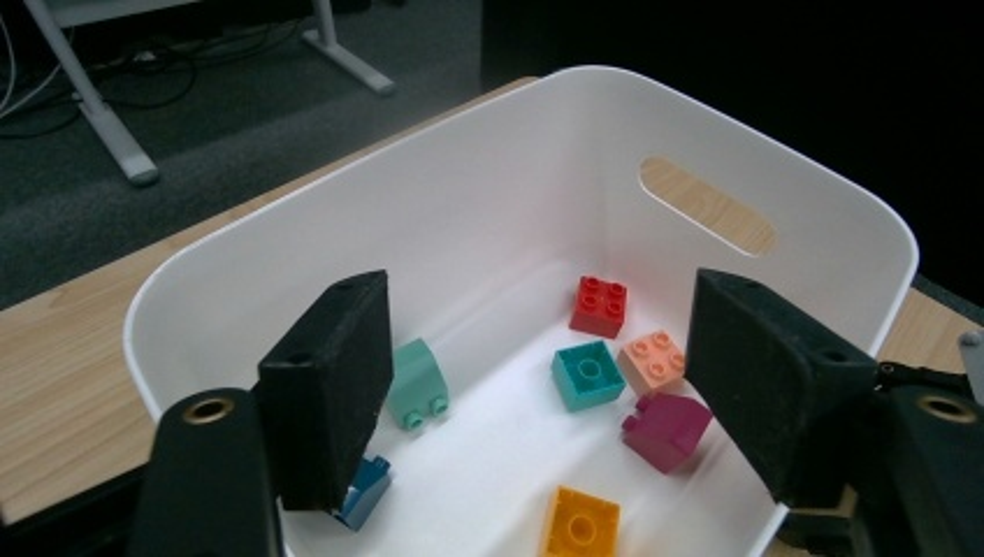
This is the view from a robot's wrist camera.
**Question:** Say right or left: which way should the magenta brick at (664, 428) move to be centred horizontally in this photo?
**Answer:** left

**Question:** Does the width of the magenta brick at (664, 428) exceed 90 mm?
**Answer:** no

